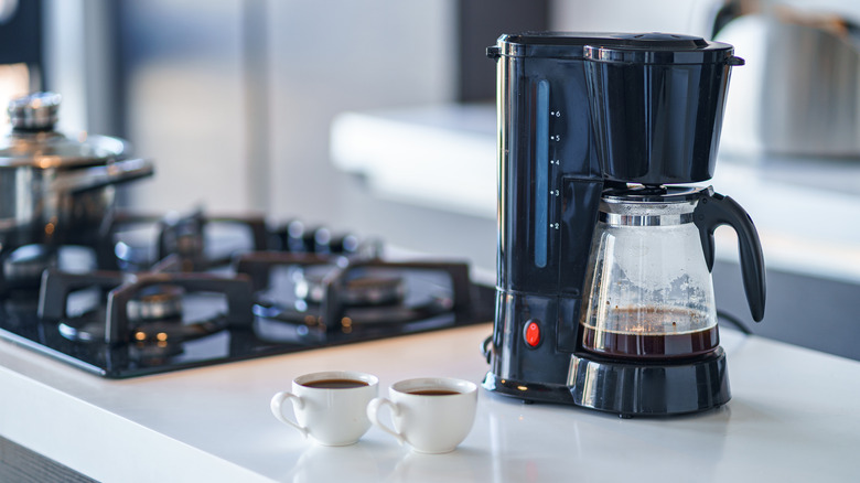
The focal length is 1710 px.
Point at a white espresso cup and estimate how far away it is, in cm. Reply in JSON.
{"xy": [428, 412], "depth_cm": 122.2}
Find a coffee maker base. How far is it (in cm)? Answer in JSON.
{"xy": [630, 385], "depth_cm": 132.4}
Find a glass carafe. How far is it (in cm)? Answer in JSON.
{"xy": [649, 278], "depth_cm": 132.5}
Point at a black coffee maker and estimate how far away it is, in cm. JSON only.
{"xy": [612, 222], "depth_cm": 133.7}
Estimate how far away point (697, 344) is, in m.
1.339
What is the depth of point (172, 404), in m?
1.348
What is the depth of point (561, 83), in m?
1.341
